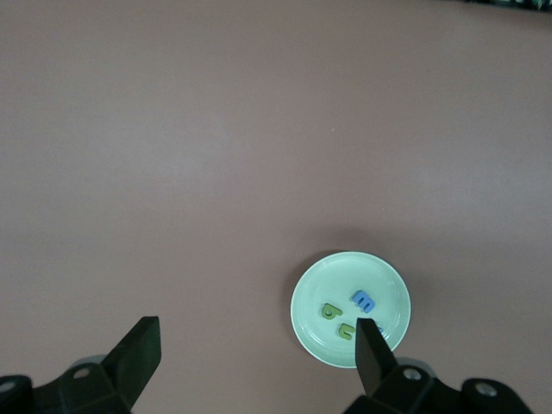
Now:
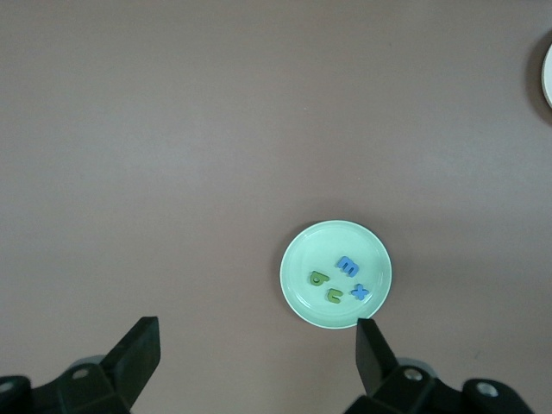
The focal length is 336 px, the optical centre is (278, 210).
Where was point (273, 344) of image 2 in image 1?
[276, 378]
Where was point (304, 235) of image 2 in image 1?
[320, 265]
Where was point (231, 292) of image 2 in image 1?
[236, 319]
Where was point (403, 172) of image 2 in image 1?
[430, 205]
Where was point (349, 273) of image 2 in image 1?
[364, 309]
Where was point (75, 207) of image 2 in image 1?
[76, 213]
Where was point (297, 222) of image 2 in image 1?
[313, 250]
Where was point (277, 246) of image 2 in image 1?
[289, 273]
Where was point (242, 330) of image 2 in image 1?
[244, 360]
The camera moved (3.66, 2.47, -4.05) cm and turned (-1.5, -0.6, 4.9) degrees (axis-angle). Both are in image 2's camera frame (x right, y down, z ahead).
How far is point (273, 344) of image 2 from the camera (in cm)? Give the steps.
Match in image 1: (276, 378)
Lens distortion: small
Corrected for the turn = (276, 378) rotated by (1.5, 0.6, -4.9) degrees = (293, 367)
Parallax in y = 367 - 344 = 23 px
Pixels from centre = 367 - 210 = 157 px
Depth = (focal length * move down - pixels from centre * move ahead) / parallax = (336 * 2.47 - 157 * (-4.05)) / 23 = (829.92 - (-635.85)) / 23 = 1465.77 / 23 = 63.7 cm
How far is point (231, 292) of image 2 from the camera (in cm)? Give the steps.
Match in image 1: (236, 319)
Lens distortion: small
Corrected for the turn = (236, 319) rotated by (1.5, 0.6, -4.9) degrees = (249, 312)
Parallax in y = 312 - 292 = 20 px
Pixels from centre = 312 - 210 = 102 px
Depth = (focal length * move down - pixels from centre * move ahead) / parallax = (336 * 2.47 - 102 * (-4.05)) / 20 = (829.92 - (-413.1)) / 20 = 1243.02 / 20 = 62.2 cm
